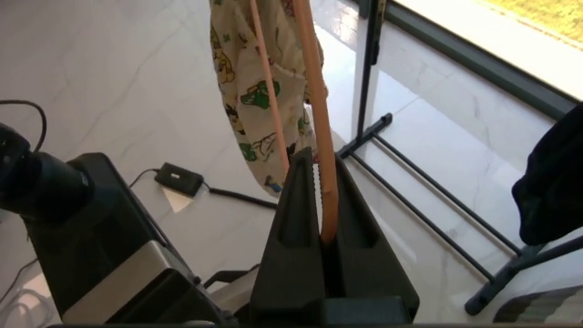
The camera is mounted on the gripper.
Q: I'd like to know which is nearer the camera: the point at (560, 81) or the point at (46, 58). Reply in plain English.
A: The point at (560, 81) is the nearer one.
Q: Distance of the point at (388, 193) relative to the point at (34, 294) in metres? Reply in plain English.
A: Straight line: 1.506 metres.
Q: Is the point at (526, 122) out past 3 metres from the camera?
A: no
Q: how far away is the point at (208, 197) from the camera in this shot
Give it in metres. Reply in plain English.
A: It's 1.228 metres away.
Q: Give the depth of the point at (472, 186) relative to the camera. Give it in metres. Reply in plain English.
A: 1.021 metres.
